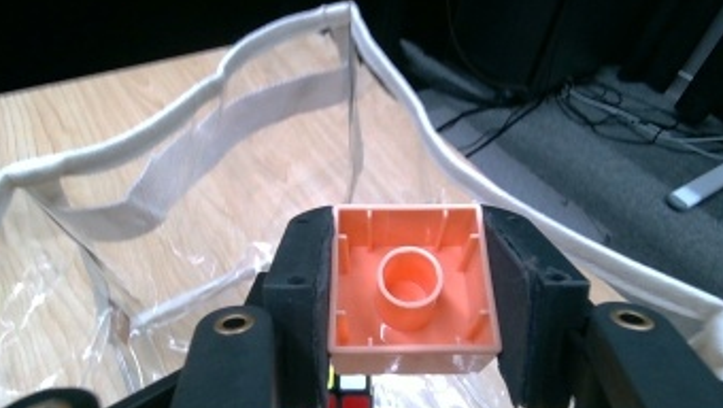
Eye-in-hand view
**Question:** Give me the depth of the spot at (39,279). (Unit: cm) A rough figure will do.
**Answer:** That's 35 cm.

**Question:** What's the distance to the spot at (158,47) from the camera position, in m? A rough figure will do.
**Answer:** I'd say 1.20 m.

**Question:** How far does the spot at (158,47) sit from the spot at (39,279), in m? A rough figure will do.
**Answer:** Roughly 1.01 m in a straight line.

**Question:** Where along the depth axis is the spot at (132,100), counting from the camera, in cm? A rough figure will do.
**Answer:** The depth is 50 cm.

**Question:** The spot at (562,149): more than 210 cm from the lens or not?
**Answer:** No.

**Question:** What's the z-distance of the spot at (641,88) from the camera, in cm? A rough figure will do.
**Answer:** Close to 187 cm.

